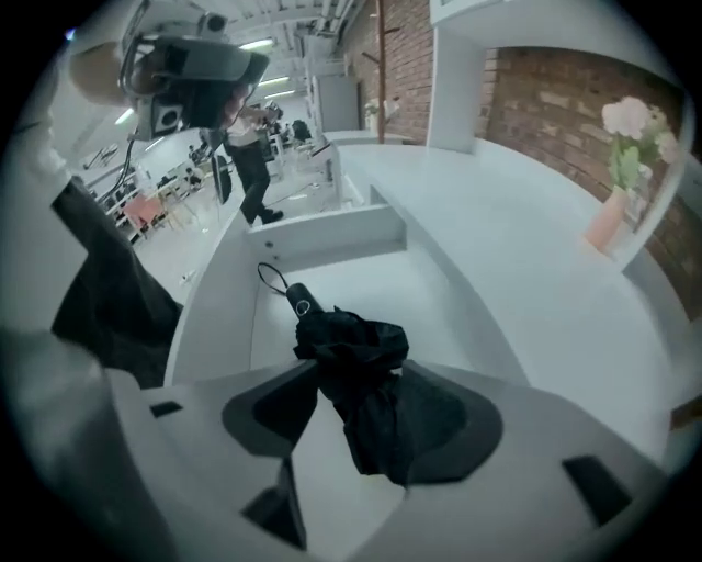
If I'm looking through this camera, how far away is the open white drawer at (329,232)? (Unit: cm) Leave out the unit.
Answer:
30.9
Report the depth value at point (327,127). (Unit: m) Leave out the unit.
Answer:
1.803
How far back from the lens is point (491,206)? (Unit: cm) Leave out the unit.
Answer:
19.6
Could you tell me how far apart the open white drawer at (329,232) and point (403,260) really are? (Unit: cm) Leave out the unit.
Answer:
15.1
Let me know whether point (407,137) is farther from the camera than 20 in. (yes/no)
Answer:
Yes.
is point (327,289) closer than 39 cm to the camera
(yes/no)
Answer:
Yes.
